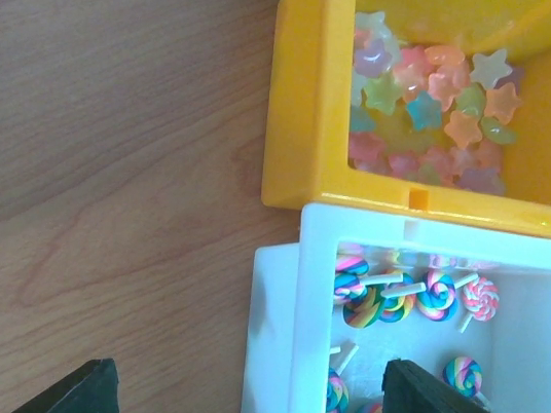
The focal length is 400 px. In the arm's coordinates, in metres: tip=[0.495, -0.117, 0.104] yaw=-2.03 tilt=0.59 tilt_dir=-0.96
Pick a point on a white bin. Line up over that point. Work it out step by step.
White bin: pixel (525, 350)
Where the gripper would land: (192, 331)
Error right in the picture ≈ 0.170 m
Error up in the picture ≈ -0.015 m
Picture right, in the arm's axes = (cos(yaw), sin(yaw)) = (cos(-2.03), sin(-2.03)) = (-0.443, -0.896)
Picture up, in the arm's axes = (-sin(yaw), cos(yaw)) = (0.896, -0.443)
Move = error right × picture right + error up × picture up = 0.170 × (-0.443, -0.896) + (-0.015) × (0.896, -0.443) = (-0.089, -0.146) m
Target = tip + move = (0.495, -0.117) + (-0.089, -0.146) = (0.406, -0.263) m
Distance to move = √((-0.089)² + (-0.146)²) = 0.171 m
Lined up before moving (within 0.02 m)? 0.171 ≥ 0.02, so no
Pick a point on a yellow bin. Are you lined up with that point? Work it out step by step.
Yellow bin: pixel (537, 25)
Where the gripper would land: (192, 331)
Error right in the picture ≈ 0.161 m
Error up in the picture ≈ 0.146 m
Picture right, in the arm's axes = (cos(yaw), sin(yaw)) = (cos(-2.03), sin(-2.03)) = (-0.443, -0.896)
Picture up, in the arm's axes = (-sin(yaw), cos(yaw)) = (0.896, -0.443)
Move = error right × picture right + error up × picture up = 0.161 × (-0.443, -0.896) + 0.146 × (0.896, -0.443) = (0.059, -0.209) m
Target = tip + move = (0.495, -0.117) + (0.059, -0.209) = (0.554, -0.326) m
Distance to move = √(0.059² + (-0.209)²) = 0.217 m
Lined up (within 0.02 m)? 0.217 ≥ 0.02, so no
